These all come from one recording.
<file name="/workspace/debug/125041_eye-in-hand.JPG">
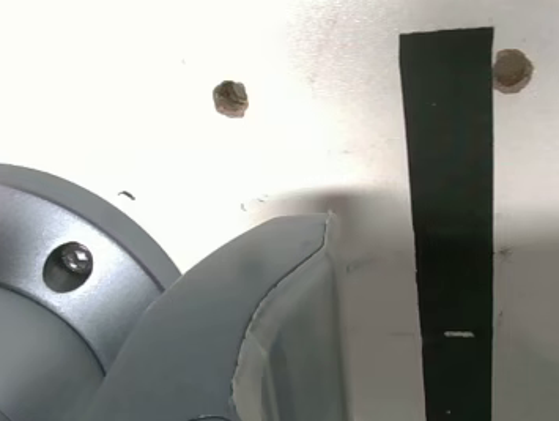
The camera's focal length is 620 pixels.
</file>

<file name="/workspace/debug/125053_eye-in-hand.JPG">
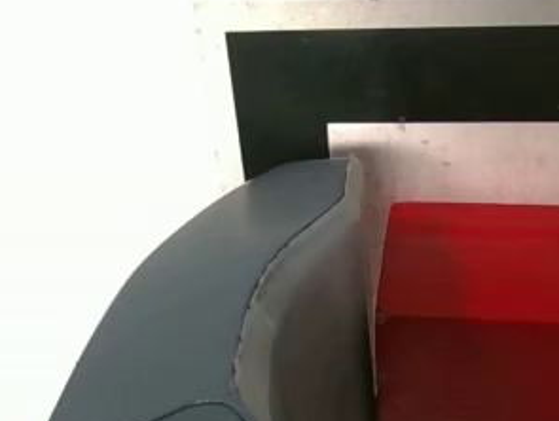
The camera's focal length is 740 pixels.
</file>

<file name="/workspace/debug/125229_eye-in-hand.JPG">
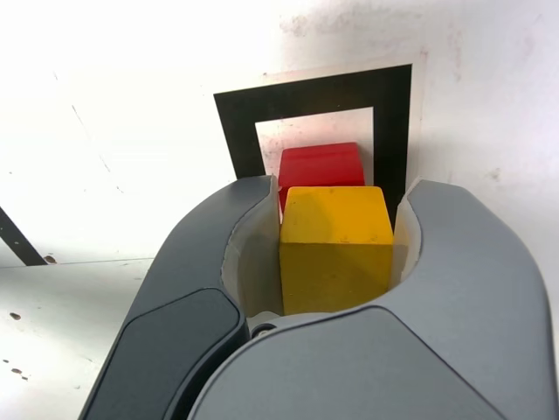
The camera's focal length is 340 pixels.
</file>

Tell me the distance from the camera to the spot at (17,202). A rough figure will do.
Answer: 23 cm
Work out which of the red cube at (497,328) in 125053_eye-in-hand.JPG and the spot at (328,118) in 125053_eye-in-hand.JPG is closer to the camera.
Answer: The red cube at (497,328) in 125053_eye-in-hand.JPG
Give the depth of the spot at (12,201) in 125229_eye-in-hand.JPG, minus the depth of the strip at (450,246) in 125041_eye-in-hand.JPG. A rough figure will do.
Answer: 7 cm
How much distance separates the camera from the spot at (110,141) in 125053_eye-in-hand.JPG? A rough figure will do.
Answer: 16 cm
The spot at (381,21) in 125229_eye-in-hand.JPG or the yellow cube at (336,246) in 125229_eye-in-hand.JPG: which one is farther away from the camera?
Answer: The spot at (381,21) in 125229_eye-in-hand.JPG
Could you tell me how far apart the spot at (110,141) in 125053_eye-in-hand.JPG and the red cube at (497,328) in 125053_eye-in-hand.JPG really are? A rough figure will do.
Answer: 9 cm
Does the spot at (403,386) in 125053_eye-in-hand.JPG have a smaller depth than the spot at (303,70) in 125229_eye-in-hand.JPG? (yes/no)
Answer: Yes
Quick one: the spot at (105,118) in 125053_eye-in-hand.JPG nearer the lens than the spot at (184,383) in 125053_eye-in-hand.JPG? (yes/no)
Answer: No
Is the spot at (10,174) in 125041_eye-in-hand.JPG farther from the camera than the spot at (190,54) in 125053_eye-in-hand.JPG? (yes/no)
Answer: Yes
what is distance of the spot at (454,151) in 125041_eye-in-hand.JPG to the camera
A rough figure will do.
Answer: 14 cm
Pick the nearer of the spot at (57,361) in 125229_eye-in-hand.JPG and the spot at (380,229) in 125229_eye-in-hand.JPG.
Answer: The spot at (380,229) in 125229_eye-in-hand.JPG
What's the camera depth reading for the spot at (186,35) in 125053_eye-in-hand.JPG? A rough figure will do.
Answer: 14 cm
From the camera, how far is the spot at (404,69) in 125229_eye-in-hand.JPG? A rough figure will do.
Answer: 16 cm
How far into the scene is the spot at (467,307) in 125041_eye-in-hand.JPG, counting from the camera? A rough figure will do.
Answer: 16 cm
